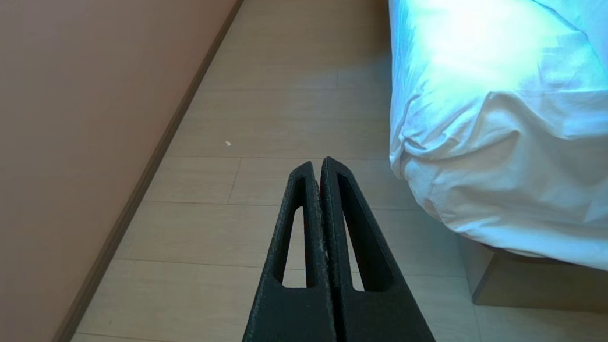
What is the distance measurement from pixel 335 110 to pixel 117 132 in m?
0.724

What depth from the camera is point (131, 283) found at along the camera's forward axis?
887mm

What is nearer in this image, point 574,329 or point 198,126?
point 574,329

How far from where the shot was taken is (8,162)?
0.654 m

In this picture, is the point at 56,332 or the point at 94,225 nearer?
the point at 56,332

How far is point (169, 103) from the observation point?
128.1 centimetres

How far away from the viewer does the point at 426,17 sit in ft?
1.883

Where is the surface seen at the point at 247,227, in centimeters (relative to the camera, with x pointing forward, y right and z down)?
(99.6, -15.0, 15.1)

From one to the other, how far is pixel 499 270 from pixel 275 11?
5.873 ft

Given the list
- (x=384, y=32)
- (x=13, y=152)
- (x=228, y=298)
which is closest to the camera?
(x=13, y=152)

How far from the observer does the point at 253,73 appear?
5.204 ft

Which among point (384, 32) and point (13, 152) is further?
point (384, 32)

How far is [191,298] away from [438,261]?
581mm

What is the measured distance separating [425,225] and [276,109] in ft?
2.256

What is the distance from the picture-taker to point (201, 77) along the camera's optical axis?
5.184 ft

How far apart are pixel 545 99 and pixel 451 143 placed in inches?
4.28

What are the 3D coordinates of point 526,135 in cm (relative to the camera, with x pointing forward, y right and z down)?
(45.4, 26.0, -4.1)

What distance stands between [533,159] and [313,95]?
1039 millimetres

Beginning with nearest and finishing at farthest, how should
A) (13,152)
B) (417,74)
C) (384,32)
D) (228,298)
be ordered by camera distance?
(417,74)
(13,152)
(228,298)
(384,32)

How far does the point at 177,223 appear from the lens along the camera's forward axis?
1017 mm

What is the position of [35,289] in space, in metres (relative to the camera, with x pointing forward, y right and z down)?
(0.710, -0.533, 0.235)

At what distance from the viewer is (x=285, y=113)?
1.364 m

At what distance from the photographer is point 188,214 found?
103.6 centimetres
